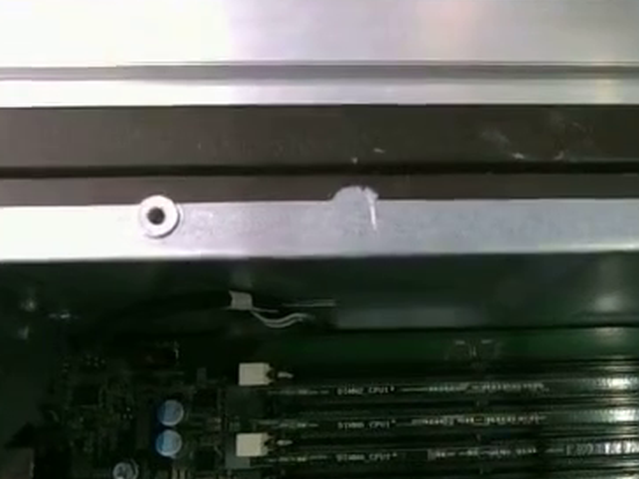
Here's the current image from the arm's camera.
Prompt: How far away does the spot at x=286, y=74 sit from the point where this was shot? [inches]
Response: 10.9 in.

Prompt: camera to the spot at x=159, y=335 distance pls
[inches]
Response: 8.9 in.

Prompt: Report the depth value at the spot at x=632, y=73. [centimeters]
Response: 26.9 cm.

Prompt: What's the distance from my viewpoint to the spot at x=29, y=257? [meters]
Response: 0.084 m.

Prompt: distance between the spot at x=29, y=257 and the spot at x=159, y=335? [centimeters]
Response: 14.7 cm.

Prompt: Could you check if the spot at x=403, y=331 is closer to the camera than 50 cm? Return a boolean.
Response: True

